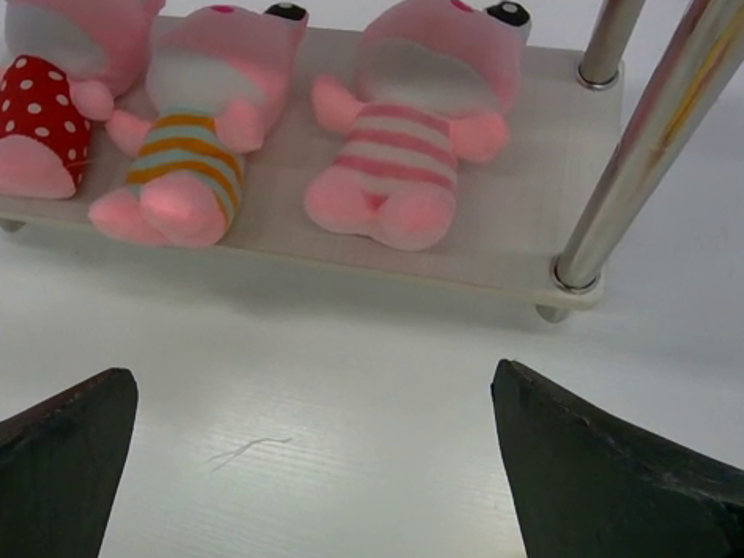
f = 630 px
**Is the red dotted shirt located at (35,109) lost if only the right half of the frame is kept?**
yes

**Do you agree or disagree: the gripper isn't to the right of the pink-striped pink toy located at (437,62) in the wrist camera image.**
agree

**Nudging the pink-striped pink toy sideways with fingers on its right side in the camera's view: toward the gripper or away from the gripper?**
toward the gripper

**Does the red dotted shirt located at (35,109) appear somewhere other than right of the photo's centre?**
yes

